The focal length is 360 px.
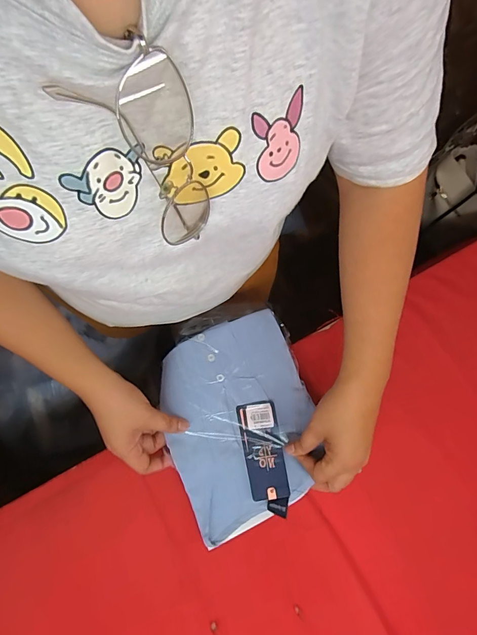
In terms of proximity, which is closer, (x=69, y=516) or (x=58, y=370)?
(x=58, y=370)

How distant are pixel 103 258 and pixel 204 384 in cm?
26.8

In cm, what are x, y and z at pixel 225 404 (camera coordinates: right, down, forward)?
(-1.8, 11.9, 49.2)

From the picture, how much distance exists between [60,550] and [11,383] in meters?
0.67

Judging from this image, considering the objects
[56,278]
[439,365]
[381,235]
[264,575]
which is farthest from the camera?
[439,365]

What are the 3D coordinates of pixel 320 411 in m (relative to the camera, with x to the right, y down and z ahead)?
(0.096, 0.110, 0.423)

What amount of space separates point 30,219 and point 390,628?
1.953 feet

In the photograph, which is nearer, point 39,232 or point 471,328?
point 39,232

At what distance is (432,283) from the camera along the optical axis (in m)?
0.60

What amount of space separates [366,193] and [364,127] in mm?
77

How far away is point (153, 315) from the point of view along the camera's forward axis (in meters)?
0.43

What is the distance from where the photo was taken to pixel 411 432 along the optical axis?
1.778ft

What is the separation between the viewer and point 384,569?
0.48 m

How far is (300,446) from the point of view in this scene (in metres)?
0.45

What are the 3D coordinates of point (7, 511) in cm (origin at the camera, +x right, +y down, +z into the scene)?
(-31.0, 26.1, 48.5)

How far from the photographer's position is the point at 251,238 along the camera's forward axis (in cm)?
32.8

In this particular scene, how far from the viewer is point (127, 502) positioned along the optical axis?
1.614ft

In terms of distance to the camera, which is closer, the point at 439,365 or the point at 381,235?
the point at 381,235

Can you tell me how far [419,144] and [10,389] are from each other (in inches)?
43.89

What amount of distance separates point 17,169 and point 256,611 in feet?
1.76

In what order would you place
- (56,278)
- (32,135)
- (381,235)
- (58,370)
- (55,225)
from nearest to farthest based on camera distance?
(32,135)
(55,225)
(56,278)
(381,235)
(58,370)

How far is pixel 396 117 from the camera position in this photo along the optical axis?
289mm

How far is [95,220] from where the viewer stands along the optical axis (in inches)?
9.73
